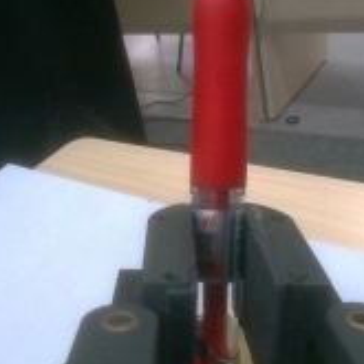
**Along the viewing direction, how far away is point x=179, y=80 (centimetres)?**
241.0

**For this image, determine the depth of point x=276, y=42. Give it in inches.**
71.6

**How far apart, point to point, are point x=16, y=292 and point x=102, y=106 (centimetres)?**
85.7

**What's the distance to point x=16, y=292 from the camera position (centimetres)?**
34.5

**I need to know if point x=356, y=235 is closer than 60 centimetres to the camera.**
yes

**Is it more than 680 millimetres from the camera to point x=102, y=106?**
yes

